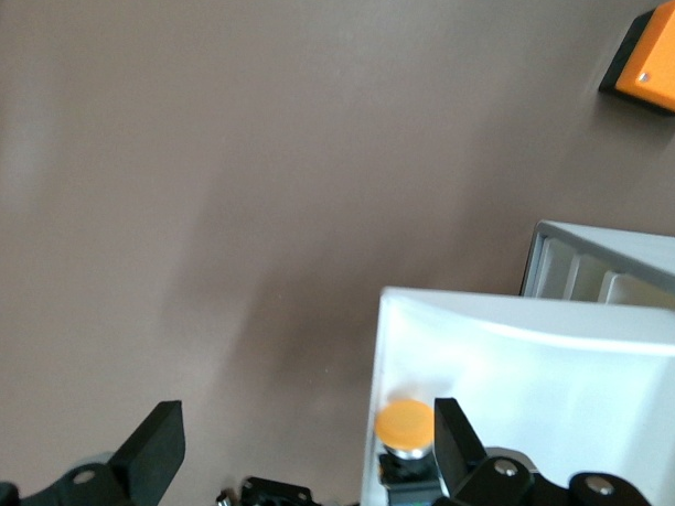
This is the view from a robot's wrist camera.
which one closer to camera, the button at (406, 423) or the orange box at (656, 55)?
The button.
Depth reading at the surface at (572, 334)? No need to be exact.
21 cm.
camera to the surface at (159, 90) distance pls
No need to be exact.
45 cm.
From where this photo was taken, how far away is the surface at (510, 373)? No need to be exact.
26 cm.
